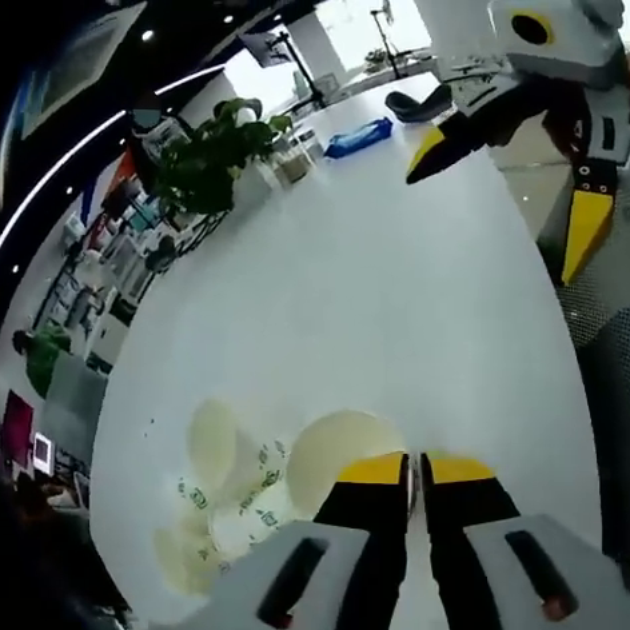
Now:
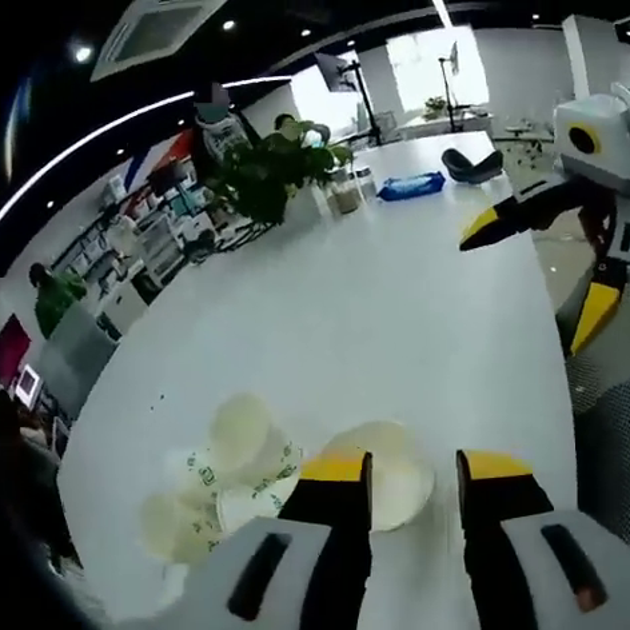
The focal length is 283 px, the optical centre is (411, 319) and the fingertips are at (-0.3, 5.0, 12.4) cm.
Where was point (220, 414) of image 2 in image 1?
[193, 429]
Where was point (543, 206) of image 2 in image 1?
[498, 116]
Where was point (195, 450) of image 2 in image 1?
[182, 474]
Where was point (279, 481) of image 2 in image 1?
[264, 491]
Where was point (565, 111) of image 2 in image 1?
[503, 1]
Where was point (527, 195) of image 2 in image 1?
[476, 106]
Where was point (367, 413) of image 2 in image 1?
[342, 398]
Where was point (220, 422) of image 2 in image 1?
[194, 438]
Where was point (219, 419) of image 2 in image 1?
[193, 435]
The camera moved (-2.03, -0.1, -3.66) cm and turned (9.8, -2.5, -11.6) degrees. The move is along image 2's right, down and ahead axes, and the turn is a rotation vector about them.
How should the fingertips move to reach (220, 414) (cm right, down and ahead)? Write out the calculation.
Same point in image 1: (193, 429)
Lens distortion: too large to triangulate
Depth ≈ 19.0 cm
Right of the camera ≈ -16.2 cm
Down from the camera ≈ 8.1 cm
Offset = (right, down, depth) - fingertips = (-16.2, 8.1, 19.0) - (-0.3, 5.0, 12.4) = (-15.9, 3.1, 6.6) cm
If I closed now, would that point be between the fingertips? no
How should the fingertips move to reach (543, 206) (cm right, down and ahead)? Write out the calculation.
Same point in image 1: (498, 116)
Lens distortion: too large to triangulate
Depth ≈ 21.6 cm
Right of the camera ≈ 11.7 cm
Down from the camera ≈ -10.0 cm
Offset = (right, down, depth) - fingertips = (11.7, -10.0, 21.6) - (-0.3, 5.0, 12.4) = (12.0, -15.0, 9.2) cm
If I closed now, would that point be between the fingertips? no
